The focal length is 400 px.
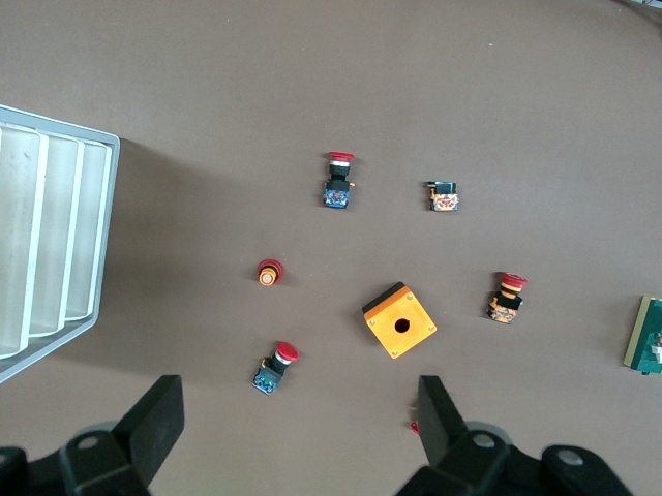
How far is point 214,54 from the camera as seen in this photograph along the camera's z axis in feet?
1.823

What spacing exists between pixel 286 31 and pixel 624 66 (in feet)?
1.633

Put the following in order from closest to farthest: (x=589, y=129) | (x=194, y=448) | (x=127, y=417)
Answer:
1. (x=127, y=417)
2. (x=589, y=129)
3. (x=194, y=448)

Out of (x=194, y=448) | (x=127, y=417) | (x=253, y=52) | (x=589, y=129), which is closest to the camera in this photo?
(x=127, y=417)

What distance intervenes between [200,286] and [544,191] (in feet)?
1.796

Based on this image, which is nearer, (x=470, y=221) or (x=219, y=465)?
(x=470, y=221)

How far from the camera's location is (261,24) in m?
0.553

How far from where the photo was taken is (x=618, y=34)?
1.900 feet

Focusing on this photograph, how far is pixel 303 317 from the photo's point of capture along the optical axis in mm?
626

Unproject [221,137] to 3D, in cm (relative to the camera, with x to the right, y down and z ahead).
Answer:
(-16.1, -16.5, 57.5)

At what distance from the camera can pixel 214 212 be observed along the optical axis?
592mm

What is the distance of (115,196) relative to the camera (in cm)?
58.1

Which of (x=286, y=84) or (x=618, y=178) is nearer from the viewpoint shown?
(x=286, y=84)

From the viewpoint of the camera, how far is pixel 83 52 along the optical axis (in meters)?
0.546

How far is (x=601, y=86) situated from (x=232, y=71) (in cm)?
54.2

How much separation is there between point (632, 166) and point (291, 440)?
694 mm

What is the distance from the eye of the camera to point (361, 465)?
67.4cm

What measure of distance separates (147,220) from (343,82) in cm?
35.0

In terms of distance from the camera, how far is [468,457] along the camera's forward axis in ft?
0.330

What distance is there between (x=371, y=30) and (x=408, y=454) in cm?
66.8

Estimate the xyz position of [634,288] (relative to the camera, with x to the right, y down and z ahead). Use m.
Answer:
(0.490, 0.059, 0.647)

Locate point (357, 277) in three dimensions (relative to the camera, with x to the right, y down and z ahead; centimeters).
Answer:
(3.6, 3.8, 62.0)

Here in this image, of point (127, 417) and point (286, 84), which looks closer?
point (127, 417)
